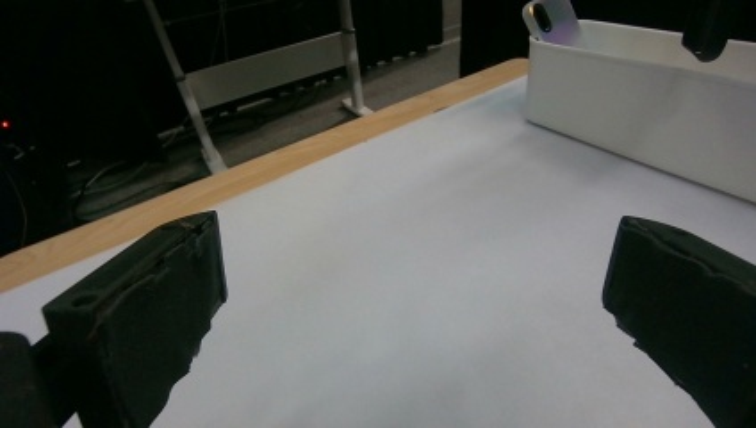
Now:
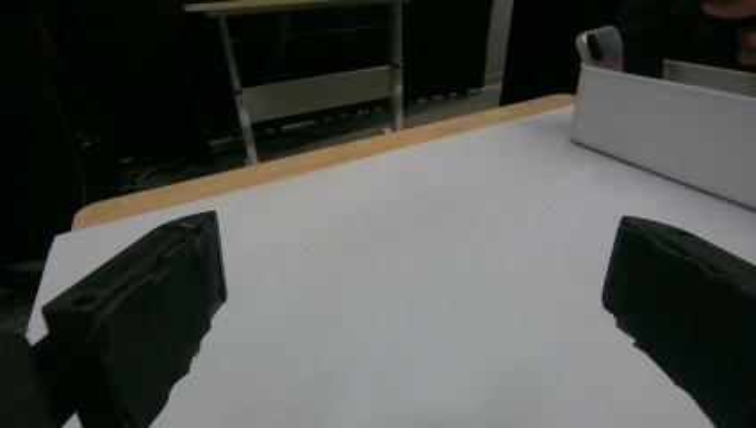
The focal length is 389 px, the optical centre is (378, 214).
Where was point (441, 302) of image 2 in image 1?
[390, 351]
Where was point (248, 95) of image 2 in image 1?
[193, 80]
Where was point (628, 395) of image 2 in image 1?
out of view
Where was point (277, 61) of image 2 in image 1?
[219, 39]
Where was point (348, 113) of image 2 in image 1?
[305, 85]
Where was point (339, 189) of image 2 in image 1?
[278, 213]
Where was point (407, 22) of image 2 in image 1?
out of view
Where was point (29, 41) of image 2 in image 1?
out of view
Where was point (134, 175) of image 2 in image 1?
[84, 180]
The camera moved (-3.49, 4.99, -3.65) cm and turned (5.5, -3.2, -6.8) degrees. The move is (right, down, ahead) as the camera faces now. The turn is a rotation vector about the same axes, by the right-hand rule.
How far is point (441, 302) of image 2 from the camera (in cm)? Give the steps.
Match in image 1: (390, 351)
Lens distortion: small
Without the rotation = (390, 351) rotated by (-5.5, 3.2, 6.8) degrees = (393, 397)
Disparity in y = 397 - 302 = 95 px
Pixels from centre = 397 - 214 = 183 px
Depth = (focal length * move down - pixels from centre * move ahead) / disparity = (389 * 4.99 - 183 * (-3.65)) / 95 = (1941.11 - (-667.95)) / 95 = 2609.06 / 95 = 27.5 cm
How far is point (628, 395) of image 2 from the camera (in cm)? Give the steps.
Match in image 1: out of view, so can't triangulate
Estimated depth ≈ 21.2 cm
